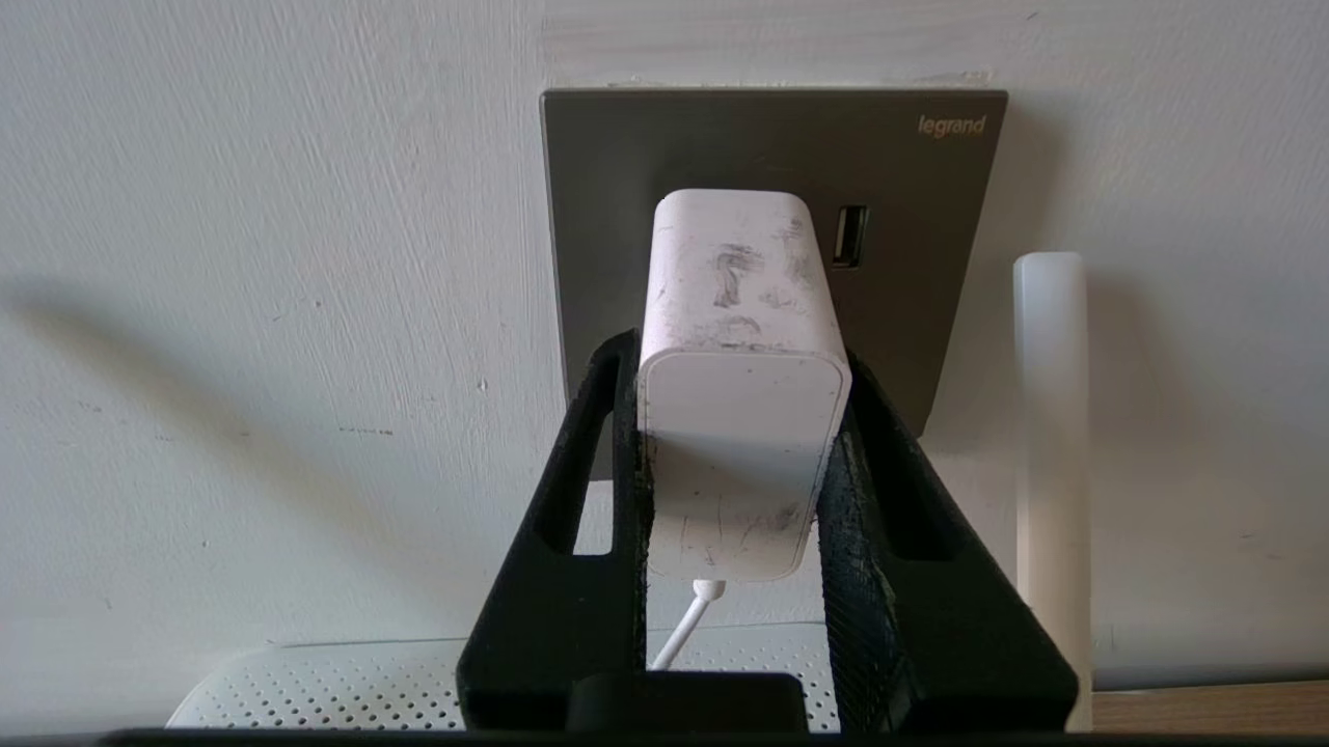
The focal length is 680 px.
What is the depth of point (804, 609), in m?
0.199
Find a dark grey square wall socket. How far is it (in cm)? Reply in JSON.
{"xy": [878, 154], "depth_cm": 12.8}
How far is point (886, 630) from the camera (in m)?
0.073
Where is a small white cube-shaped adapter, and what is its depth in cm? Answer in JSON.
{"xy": [744, 361], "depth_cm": 9.3}
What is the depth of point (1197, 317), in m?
0.154
